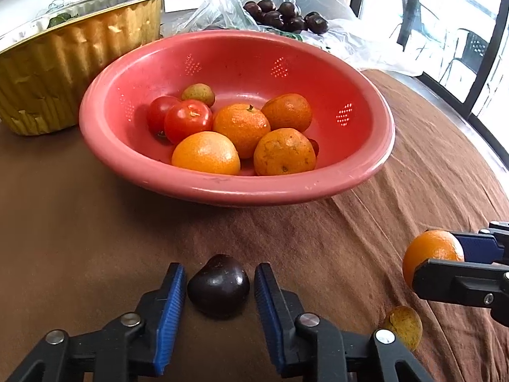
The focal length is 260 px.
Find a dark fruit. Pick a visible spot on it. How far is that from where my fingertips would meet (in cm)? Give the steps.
Where the fingertips would meet: pixel (218, 273), depth: about 13.1 cm
Dark fruit: pixel (219, 289), depth: about 10.7 cm
Ahead = object depth - fingertip depth = 10.7 - 13.1 = -2.4 cm
Right of the fingertips: about 0.0 cm
Down from the fingertips: about 0.1 cm
Straight-line distance = sqrt(ahead^2 + right^2 + down^2) = sqrt((-2.4)^2 + 0.0^2 + 0.1^2) = 2.4 cm
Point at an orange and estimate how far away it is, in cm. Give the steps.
Position in the image: (205, 150)
Edge pixels: (175, 148), (238, 155)
Size in pixels = sqrt((238 - 175)^2 + (155 - 148)^2) = 63 px
Physical size: about 3.5 cm
Distance from the camera = focal length * physical size / size in pixels = 260 * 3.5 / 63 = 14.4 cm
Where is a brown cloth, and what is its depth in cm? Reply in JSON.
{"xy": [39, 240], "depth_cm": 13.7}
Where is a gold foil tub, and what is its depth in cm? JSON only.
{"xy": [34, 73], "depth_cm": 14.1}
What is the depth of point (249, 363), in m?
0.104
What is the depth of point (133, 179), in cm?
9.6
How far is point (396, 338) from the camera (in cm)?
6.1
